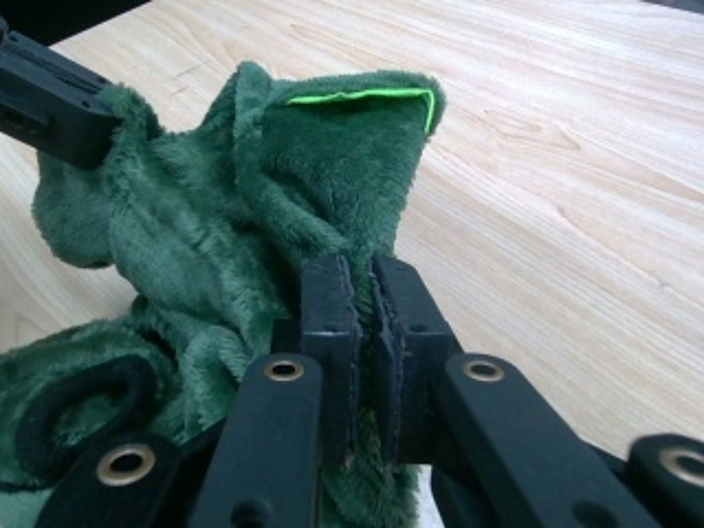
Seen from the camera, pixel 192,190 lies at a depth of 14.5 cm.
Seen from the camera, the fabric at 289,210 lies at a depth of 10.8 cm.
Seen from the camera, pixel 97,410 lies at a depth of 15.2 cm.
